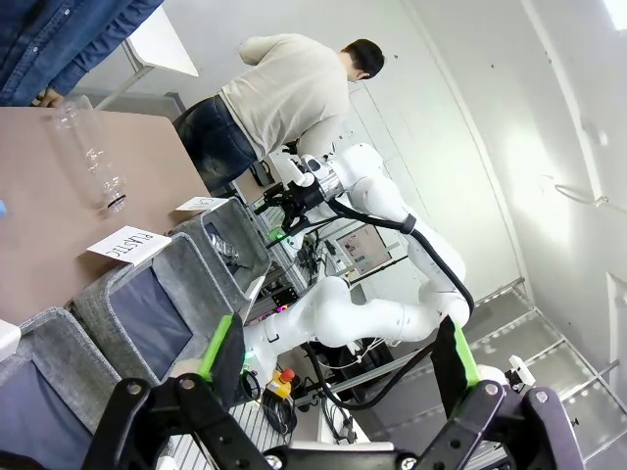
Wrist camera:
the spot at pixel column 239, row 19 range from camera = 304.3 centimeters.
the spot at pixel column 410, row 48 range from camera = 312.2 centimeters.
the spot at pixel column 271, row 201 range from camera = 90.0 centimeters.
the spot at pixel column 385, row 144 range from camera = 349.1 centimeters.
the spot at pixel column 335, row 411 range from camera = 126.9 centimeters.
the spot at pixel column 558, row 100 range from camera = 172.2 centimeters.
